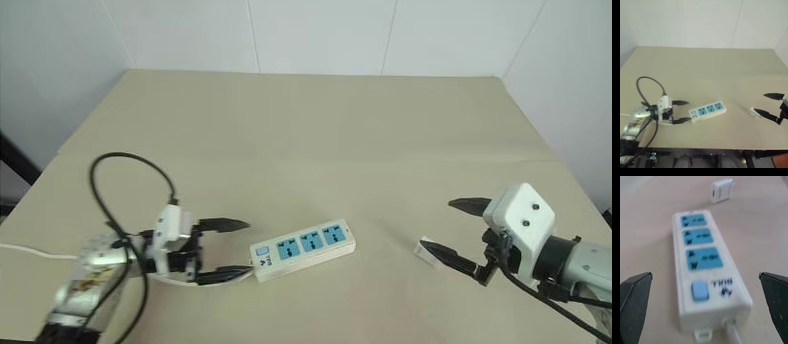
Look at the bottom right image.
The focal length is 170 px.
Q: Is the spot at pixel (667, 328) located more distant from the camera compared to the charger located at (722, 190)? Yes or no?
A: no
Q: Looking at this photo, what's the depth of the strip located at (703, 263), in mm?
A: 158 mm
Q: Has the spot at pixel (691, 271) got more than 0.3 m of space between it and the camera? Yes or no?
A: no
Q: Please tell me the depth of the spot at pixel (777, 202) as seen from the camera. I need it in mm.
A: 327 mm
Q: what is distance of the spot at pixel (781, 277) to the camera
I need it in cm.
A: 8.9 cm
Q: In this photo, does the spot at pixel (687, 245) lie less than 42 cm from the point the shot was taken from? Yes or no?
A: yes
